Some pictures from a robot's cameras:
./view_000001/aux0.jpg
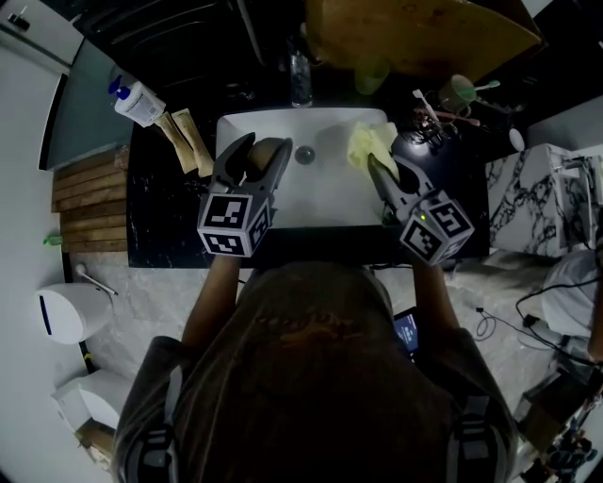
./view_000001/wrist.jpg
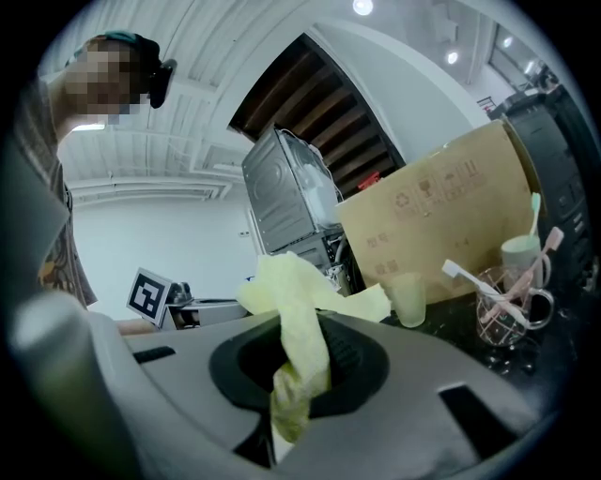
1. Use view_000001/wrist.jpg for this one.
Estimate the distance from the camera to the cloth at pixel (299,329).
0.08 meters
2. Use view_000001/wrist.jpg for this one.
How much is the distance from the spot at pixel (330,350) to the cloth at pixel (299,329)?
0.03 meters
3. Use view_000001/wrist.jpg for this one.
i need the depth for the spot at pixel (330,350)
0.08 meters
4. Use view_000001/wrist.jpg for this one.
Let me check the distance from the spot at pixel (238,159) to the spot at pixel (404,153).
2.29 meters
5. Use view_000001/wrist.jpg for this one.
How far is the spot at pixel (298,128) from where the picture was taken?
1.45 meters
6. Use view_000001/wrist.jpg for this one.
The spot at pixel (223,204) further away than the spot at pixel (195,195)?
yes
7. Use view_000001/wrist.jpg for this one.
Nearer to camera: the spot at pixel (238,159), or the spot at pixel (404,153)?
the spot at pixel (404,153)
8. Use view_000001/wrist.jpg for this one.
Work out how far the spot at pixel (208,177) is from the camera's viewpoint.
1.88 meters
